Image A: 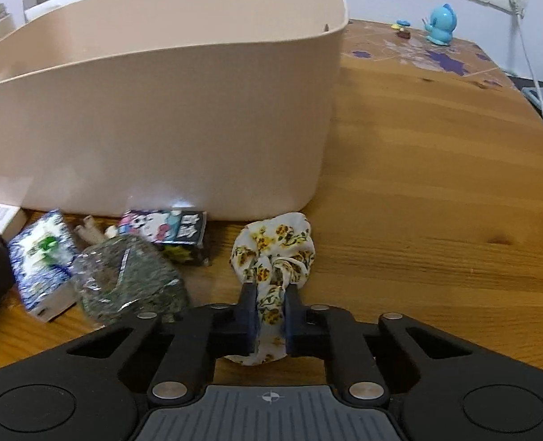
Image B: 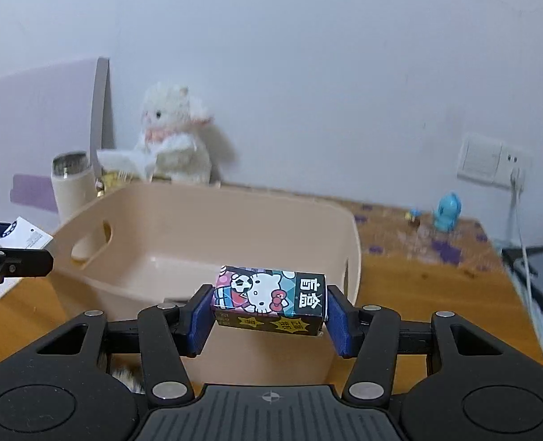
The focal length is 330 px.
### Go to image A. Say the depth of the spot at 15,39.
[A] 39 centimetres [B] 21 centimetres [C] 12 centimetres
B

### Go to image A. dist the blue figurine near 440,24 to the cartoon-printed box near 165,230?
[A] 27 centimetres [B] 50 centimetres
B

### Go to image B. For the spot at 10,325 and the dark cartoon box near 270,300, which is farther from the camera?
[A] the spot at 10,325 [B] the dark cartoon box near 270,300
A

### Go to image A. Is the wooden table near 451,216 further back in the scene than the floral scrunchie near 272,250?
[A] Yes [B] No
A

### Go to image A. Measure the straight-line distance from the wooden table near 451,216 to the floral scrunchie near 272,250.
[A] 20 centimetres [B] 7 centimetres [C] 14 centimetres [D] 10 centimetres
C

